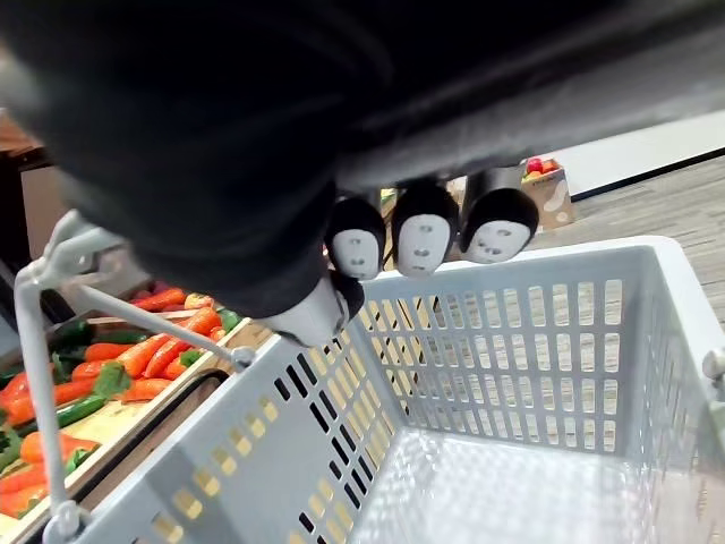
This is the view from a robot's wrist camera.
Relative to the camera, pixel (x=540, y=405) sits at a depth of 29.3 cm.
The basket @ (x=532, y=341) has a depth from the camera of 26.8 cm.
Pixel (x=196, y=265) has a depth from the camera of 6.7 cm.
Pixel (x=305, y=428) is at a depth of 27.3 cm.
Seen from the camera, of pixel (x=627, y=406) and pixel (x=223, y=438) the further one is pixel (x=627, y=406).
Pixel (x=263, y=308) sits 8.3 cm from the camera.
